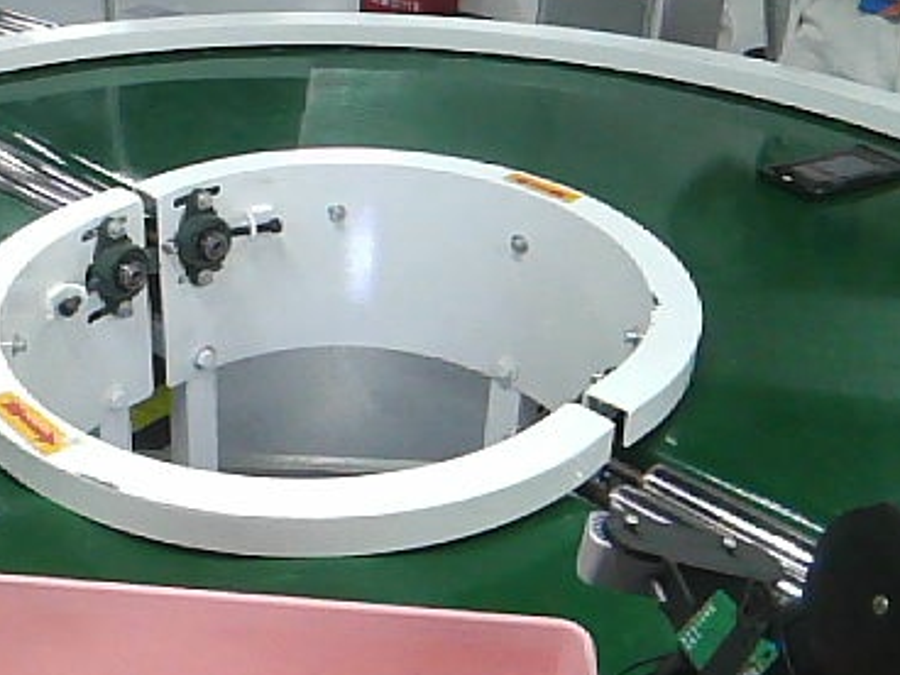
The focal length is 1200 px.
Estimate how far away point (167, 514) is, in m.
0.769
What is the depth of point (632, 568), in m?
0.494
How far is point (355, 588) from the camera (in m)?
0.747
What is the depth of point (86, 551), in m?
0.785
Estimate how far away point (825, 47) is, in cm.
154.3
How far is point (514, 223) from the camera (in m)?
1.220
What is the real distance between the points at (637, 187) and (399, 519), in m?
0.709
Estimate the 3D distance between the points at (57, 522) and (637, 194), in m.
0.797
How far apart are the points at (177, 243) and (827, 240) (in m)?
0.657
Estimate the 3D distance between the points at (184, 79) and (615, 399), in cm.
102.2
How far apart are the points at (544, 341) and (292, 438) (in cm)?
106.3
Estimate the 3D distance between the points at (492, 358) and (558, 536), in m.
0.507
